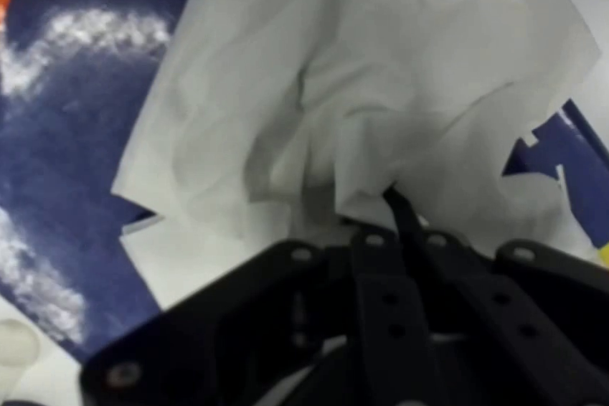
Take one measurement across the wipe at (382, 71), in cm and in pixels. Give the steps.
Actual span ≈ 12.0 cm
Edge pixels: (164, 60), (580, 81)
Apparent span = √((580 − 164)² + (81 − 60)²) = 417 px
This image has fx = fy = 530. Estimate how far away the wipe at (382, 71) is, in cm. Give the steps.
Depth = focal length × actual span / apparent span = 530 × 12.0 / 417 = 15.3 cm
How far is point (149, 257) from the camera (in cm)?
16.7
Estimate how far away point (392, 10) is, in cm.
14.8
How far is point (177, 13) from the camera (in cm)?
14.7
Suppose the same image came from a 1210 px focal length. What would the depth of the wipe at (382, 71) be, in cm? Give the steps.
Depth = focal length × actual span / apparent span = 1210 × 12.0 / 417 = 34.8 cm
